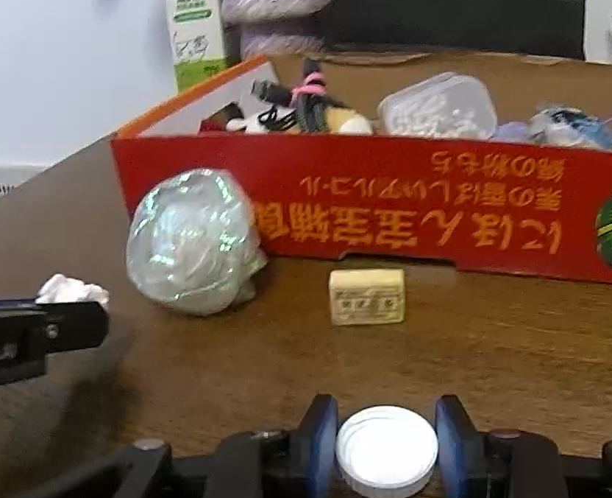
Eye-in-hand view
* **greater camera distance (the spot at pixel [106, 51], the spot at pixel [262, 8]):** the spot at pixel [106, 51]
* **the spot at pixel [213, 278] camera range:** 23.7 centimeters
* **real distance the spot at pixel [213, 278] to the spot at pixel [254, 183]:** 6.2 centimeters
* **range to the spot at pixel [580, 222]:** 22.9 centimeters
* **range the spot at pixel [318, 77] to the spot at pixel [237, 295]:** 15.4 centimeters
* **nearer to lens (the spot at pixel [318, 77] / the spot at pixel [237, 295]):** the spot at pixel [237, 295]
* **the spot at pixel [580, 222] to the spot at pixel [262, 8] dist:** 44.6 centimeters
